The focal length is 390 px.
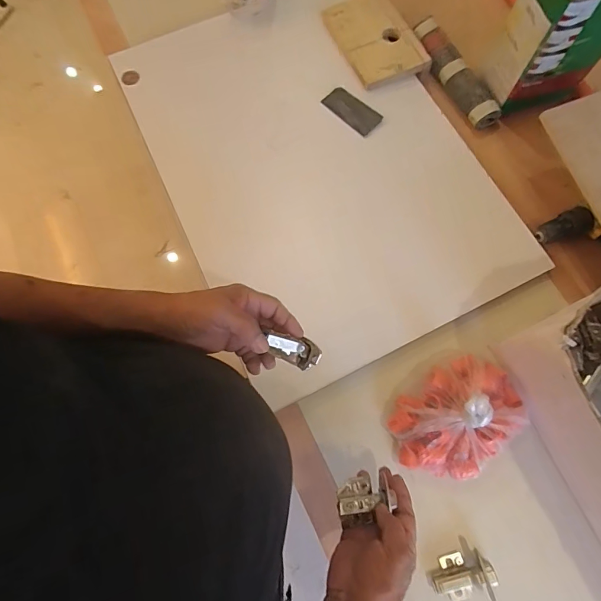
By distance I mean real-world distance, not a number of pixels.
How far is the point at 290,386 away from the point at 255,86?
0.616 meters

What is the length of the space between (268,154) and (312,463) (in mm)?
587

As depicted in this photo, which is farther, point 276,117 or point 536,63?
point 276,117

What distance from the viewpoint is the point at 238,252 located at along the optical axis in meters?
0.831

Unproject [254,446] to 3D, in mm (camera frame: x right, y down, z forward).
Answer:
(-38, 119, 322)

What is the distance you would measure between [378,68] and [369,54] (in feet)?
0.138

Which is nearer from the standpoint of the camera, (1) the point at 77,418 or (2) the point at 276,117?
(1) the point at 77,418

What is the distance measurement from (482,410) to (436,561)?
219 mm

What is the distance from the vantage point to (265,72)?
2.534 feet

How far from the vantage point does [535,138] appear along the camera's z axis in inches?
27.68

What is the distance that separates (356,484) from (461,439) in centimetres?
16.0

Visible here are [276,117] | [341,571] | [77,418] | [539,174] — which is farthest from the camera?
[276,117]

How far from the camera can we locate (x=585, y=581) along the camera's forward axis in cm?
53.5

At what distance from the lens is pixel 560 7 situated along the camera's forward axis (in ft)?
1.722

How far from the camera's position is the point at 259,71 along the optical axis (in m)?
0.775

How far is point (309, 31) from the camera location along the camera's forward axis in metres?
0.740

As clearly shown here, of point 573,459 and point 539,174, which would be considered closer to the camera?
point 573,459

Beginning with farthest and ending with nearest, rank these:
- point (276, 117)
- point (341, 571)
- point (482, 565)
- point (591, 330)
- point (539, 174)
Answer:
point (276, 117) > point (539, 174) > point (591, 330) > point (482, 565) > point (341, 571)

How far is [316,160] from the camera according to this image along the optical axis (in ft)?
2.400

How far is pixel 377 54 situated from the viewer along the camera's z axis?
2.358 ft

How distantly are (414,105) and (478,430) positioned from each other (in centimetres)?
53.9

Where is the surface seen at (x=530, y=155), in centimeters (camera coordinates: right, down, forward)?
(43.5, -27.6, 70.7)

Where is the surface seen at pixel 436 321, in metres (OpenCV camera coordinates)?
(0.214, 0.032, 0.603)
